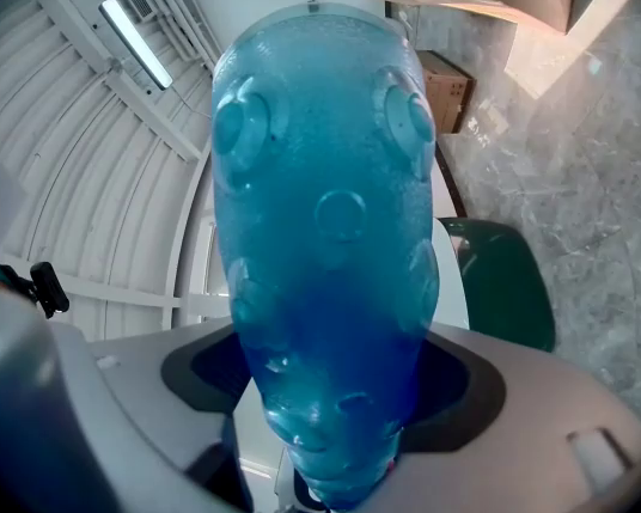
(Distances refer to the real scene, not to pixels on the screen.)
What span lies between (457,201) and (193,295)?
2.60 metres

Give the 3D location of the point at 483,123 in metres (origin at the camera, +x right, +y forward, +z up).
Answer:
(1.065, 0.720, 0.827)

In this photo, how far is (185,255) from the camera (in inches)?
67.44

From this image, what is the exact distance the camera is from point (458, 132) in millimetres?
995

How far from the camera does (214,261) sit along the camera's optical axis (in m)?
1.80

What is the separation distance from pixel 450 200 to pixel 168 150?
2.99 metres

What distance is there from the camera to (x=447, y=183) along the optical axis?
1.29 metres

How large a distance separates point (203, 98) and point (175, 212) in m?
1.79

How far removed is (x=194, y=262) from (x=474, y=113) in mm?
2742

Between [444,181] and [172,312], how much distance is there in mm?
2960

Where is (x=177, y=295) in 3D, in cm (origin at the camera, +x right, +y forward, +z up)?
(-149.2, 163.6, -45.1)

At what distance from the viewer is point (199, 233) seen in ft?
5.69

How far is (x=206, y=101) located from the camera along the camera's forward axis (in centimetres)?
184.4

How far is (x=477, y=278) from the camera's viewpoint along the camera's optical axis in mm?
621

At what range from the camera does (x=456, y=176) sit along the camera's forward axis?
1.23m

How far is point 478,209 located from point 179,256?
2.83 meters

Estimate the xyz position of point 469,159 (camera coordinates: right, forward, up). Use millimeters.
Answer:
(1128, 994, 700)

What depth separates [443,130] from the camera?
100.9 centimetres
